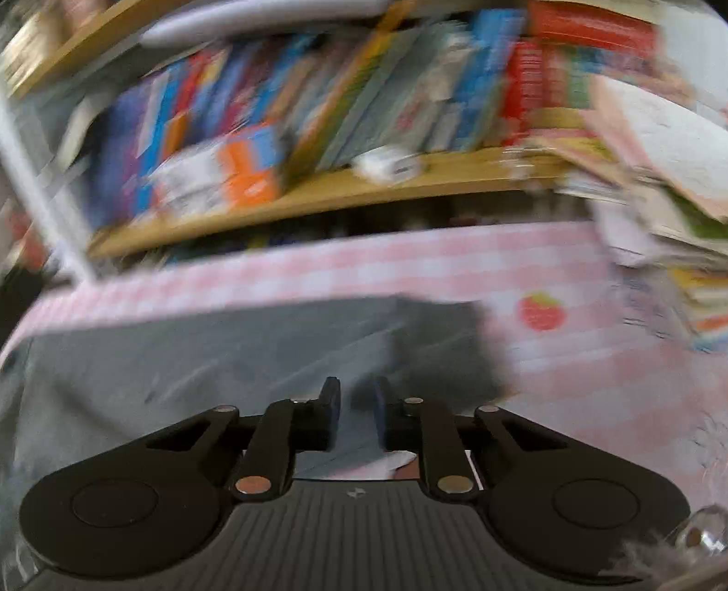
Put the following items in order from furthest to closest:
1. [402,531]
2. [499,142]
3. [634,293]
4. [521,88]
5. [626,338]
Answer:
1. [499,142]
2. [521,88]
3. [634,293]
4. [626,338]
5. [402,531]

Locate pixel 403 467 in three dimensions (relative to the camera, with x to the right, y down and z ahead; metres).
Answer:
(0.024, 0.102, 0.186)

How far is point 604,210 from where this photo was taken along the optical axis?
0.241 meters

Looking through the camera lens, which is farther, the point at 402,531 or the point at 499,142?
the point at 499,142

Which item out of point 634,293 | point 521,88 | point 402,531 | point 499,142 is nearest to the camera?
point 402,531

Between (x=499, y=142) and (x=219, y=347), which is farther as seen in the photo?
(x=499, y=142)

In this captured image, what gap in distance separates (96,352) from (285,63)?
1.225 ft

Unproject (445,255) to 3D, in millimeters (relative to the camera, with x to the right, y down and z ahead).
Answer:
(76, -37, 315)

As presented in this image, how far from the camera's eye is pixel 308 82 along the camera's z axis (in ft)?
1.061

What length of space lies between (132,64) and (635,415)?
0.647 m

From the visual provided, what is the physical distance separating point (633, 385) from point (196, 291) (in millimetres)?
413

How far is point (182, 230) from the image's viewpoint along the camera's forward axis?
14.92 inches

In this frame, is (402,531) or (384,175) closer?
(402,531)

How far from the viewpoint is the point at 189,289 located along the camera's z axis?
34.8 cm

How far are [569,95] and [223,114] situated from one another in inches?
17.97

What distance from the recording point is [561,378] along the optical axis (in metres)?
0.206

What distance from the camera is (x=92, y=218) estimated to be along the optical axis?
43.0 cm

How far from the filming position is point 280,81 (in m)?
0.318

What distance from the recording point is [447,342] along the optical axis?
235 millimetres

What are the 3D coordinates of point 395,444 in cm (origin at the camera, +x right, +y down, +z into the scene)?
(0.9, 4.0, 8.6)

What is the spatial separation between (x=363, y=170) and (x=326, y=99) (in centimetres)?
9.4

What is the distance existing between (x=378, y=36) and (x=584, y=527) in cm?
39.2

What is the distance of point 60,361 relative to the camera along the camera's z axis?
0.278 m
